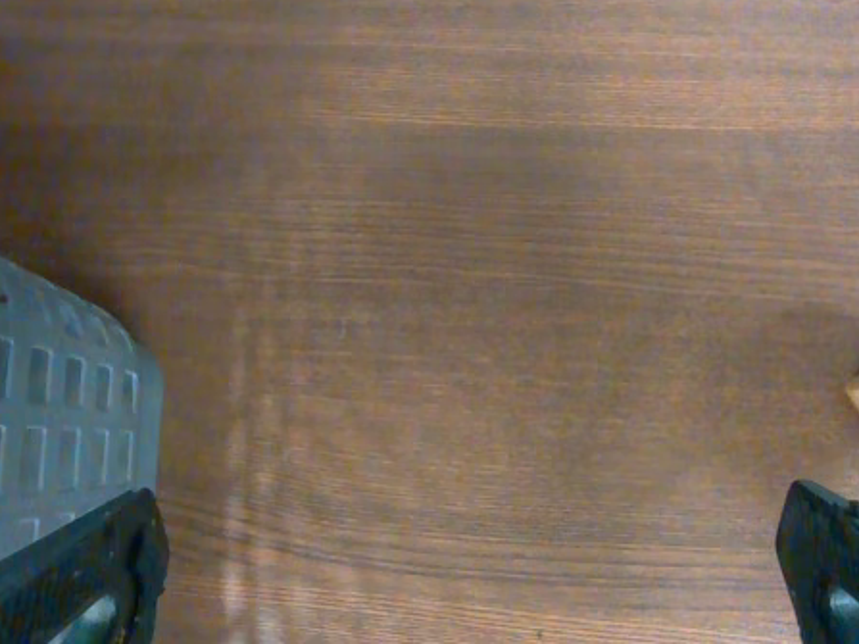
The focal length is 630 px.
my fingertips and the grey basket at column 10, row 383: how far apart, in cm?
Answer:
23.6
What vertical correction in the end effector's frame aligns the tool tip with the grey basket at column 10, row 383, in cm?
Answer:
down: 6.5
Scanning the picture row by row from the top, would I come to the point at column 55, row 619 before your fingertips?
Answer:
no
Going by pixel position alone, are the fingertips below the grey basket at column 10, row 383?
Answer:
yes
